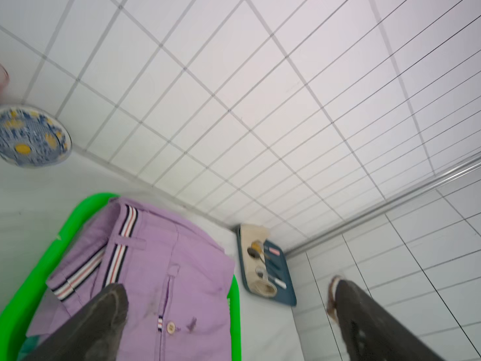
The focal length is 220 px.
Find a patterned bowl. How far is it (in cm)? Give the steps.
Position in the image: (26, 134)
Edge pixels: (26, 106), (26, 167)
Size in pixels = 167 - 106 = 61 px
True size ≈ 11.4 cm
Depth = focal length * true size / size in pixels = 220 * 11.4 / 61 = 41.1 cm
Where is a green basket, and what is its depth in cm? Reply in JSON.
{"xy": [6, 338], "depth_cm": 22.2}
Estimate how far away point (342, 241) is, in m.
0.87
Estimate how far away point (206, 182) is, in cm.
63.8
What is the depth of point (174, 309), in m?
0.37
